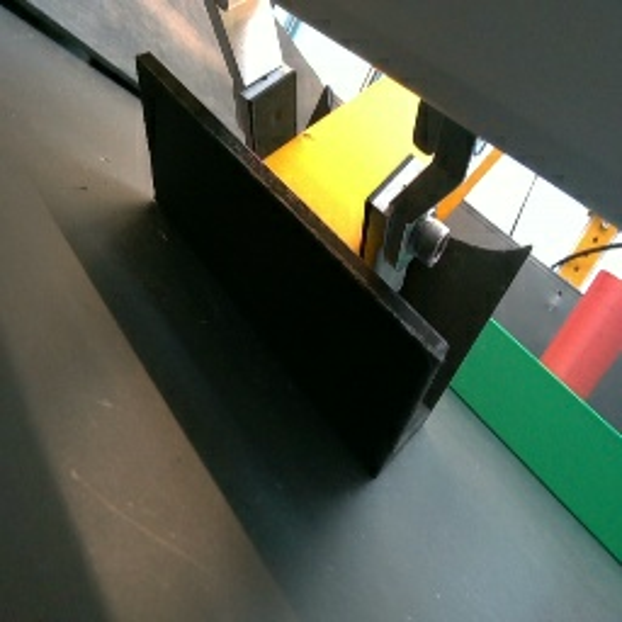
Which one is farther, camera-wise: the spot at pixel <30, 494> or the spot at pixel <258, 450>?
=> spot at pixel <258, 450>
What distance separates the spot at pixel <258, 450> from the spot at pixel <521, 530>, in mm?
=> 136
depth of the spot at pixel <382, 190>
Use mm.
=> 108
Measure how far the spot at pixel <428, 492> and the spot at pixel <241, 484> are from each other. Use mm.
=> 80
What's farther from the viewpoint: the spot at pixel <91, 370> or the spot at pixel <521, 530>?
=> spot at pixel <521, 530>
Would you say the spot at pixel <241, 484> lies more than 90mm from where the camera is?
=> no
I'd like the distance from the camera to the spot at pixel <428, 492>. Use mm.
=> 128
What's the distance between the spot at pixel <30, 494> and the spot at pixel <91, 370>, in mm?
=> 24
